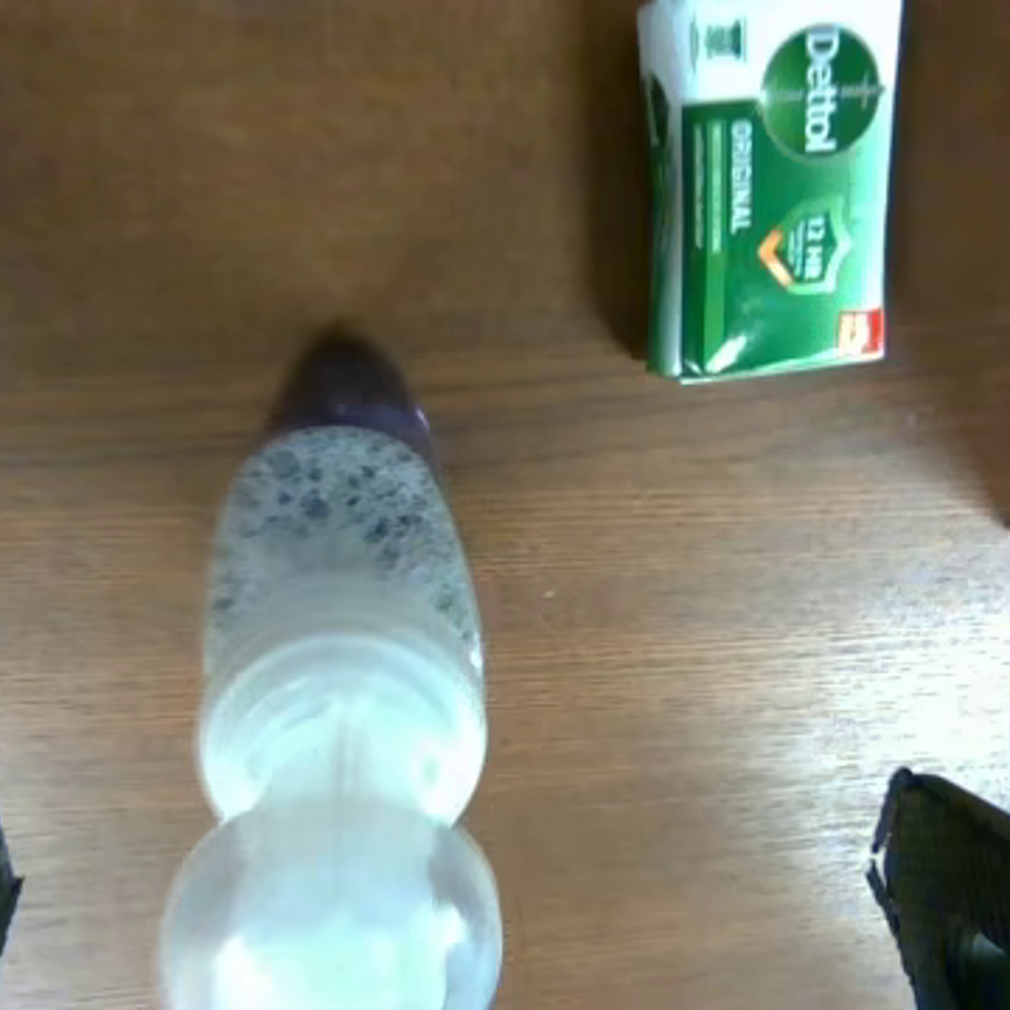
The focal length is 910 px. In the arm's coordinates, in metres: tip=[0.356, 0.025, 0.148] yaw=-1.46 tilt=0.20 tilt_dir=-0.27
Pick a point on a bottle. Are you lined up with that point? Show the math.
Bottle: pixel (335, 910)
Where the gripper would land: (444, 808)
Offset right in the picture ≈ -0.011 m
Offset up in the picture ≈ -0.004 m
Picture right, in the arm's axes = (cos(yaw), sin(yaw)) = (cos(-1.46), sin(-1.46)) = (0.111, -0.994)
Picture up, in the arm's axes = (-sin(yaw), cos(yaw)) = (0.994, 0.111)
Move = offset right × picture right + offset up × picture up = -0.011 × (0.111, -0.994) + (-0.004) × (0.994, 0.111) = (-0.005, 0.010) m
New position = tip + move = (0.356, 0.025) + (-0.005, 0.010) = (0.351, 0.035) m
Distance to move = √((-0.005)² + 0.010²) = 0.011 m
Lined up (within 0.02 m)? 0.011 < 0.02, so yes
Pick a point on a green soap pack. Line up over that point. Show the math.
Green soap pack: pixel (767, 68)
Where the gripper would land: (444, 808)
Offset right in the picture ≈ 0.077 m
Offset up in the picture ≈ 0.098 m
Picture right, in the arm's axes = (cos(yaw), sin(yaw)) = (cos(-1.46), sin(-1.46)) = (0.111, -0.994)
Picture up, in the arm's axes = (-sin(yaw), cos(yaw)) = (0.994, 0.111)
Move = offset right × picture right + offset up × picture up = 0.077 × (0.111, -0.994) + 0.098 × (0.994, 0.111) = (0.106, -0.066) m
New position = tip + move = (0.356, 0.025) + (0.106, -0.066) = (0.462, -0.041) m
Distance to move = √(0.106² + (-0.066)²) = 0.125 m
Lined up to begin with (within 0.02 m)? 0.125 ≥ 0.02, so no
